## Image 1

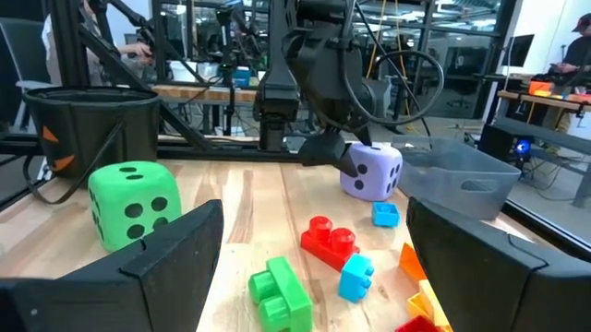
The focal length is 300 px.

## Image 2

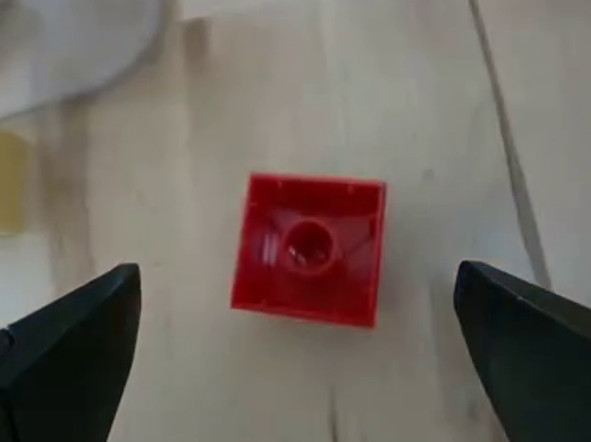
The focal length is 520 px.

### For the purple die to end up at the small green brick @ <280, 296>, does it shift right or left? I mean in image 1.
left

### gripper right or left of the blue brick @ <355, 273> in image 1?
left

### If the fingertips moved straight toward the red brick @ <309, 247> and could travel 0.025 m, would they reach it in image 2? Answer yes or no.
yes

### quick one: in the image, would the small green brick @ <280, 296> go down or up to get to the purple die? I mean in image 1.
up

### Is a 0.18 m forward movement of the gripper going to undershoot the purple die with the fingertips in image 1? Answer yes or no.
yes

